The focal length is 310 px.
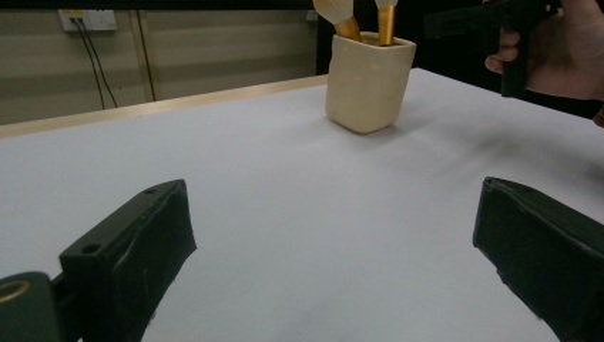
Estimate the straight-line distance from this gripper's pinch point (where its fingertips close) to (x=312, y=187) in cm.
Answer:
18.3

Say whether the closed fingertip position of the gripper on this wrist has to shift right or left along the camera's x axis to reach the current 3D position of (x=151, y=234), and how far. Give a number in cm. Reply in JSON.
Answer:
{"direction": "left", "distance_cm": 4.5}

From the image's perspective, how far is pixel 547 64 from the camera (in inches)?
13.73

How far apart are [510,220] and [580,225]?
1.4cm

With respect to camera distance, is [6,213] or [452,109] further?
[452,109]

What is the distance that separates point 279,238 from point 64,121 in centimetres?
36.8

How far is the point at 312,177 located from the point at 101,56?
4.282 feet

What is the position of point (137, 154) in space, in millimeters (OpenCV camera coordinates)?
(-172, -18, 320)

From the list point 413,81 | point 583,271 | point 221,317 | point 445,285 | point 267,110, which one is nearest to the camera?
point 583,271

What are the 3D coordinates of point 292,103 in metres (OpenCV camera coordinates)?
(-0.015, -0.104, 0.471)

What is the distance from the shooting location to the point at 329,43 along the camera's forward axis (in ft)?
4.828

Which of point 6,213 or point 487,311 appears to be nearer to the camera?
point 487,311

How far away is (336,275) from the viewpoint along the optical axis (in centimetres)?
21.3

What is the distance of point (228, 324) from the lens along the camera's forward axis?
0.586 feet

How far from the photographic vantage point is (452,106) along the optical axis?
0.516 m

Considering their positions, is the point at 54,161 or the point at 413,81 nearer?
the point at 54,161

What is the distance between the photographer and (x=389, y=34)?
0.354 metres

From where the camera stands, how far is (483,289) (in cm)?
21.2

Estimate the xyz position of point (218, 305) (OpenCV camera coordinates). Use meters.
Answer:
(-0.051, 0.082, 0.188)

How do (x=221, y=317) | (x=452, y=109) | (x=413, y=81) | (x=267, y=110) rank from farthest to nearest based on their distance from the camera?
1. (x=413, y=81)
2. (x=452, y=109)
3. (x=267, y=110)
4. (x=221, y=317)

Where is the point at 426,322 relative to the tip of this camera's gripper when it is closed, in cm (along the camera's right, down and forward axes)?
(6.7, 8.5, 7.5)

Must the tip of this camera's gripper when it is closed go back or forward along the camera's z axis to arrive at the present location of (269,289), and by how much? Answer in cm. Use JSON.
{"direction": "forward", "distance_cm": 8.6}

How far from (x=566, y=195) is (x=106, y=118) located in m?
0.564

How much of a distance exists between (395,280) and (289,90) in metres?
0.383

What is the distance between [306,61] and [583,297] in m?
1.953

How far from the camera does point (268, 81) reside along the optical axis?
5.861 feet

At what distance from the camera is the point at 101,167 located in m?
0.297
